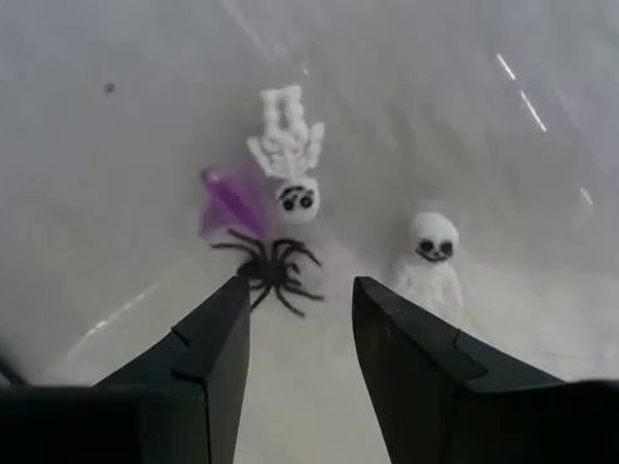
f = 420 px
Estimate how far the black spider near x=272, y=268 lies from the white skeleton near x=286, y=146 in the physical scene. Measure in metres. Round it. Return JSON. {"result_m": 0.04}
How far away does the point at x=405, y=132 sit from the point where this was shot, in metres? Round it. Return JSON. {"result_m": 0.11}
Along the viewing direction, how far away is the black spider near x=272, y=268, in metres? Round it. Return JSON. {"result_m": 0.13}
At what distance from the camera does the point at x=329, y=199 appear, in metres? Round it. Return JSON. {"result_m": 0.12}
